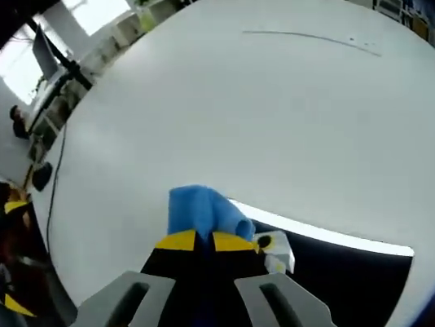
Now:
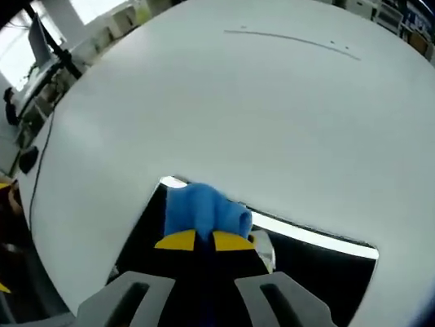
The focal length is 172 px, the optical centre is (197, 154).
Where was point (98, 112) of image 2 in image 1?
[112, 123]
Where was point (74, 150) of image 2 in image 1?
[90, 162]
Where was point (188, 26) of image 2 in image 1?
[196, 30]
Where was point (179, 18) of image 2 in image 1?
[185, 22]
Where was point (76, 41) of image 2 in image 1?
[83, 52]
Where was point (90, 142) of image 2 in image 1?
[106, 154]
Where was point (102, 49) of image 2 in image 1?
[109, 59]
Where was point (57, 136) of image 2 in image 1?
[71, 149]
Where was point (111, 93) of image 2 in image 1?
[124, 102]
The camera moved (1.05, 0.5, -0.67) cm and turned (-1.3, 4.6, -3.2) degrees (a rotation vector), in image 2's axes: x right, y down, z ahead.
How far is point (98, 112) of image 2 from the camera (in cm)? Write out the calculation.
Same point in image 1: (112, 123)
Lens distortion: too large to triangulate
Depth ≈ 27.5 cm
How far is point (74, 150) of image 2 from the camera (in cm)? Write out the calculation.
Same point in image 1: (90, 162)
Lens distortion: too large to triangulate
Depth ≈ 24.5 cm
